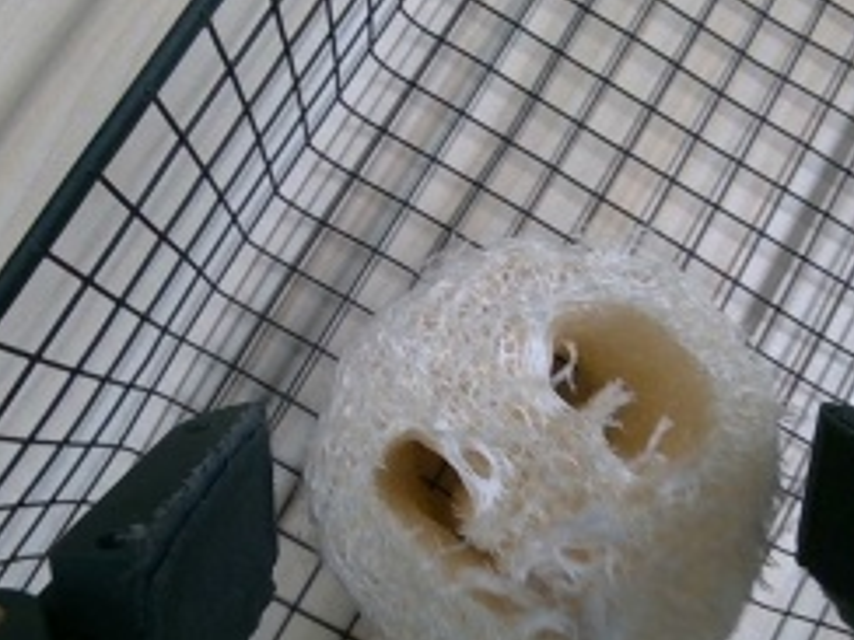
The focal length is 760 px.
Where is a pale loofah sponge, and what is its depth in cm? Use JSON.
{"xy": [540, 473], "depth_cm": 9.5}
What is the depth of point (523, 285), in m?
0.100
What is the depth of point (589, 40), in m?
0.186
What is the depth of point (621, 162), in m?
0.183
